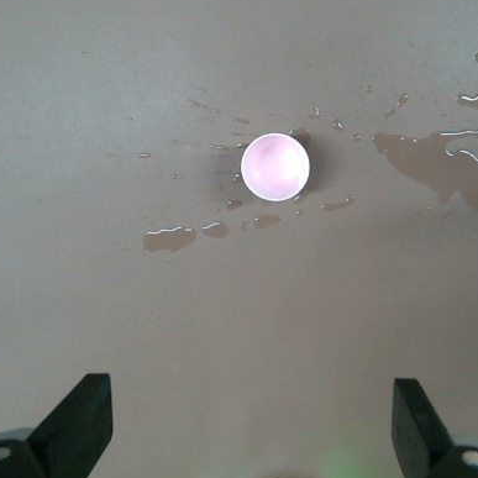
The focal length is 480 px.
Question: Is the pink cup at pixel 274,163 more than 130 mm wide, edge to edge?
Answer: No

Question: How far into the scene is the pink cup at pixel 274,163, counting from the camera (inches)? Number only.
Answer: 23.3

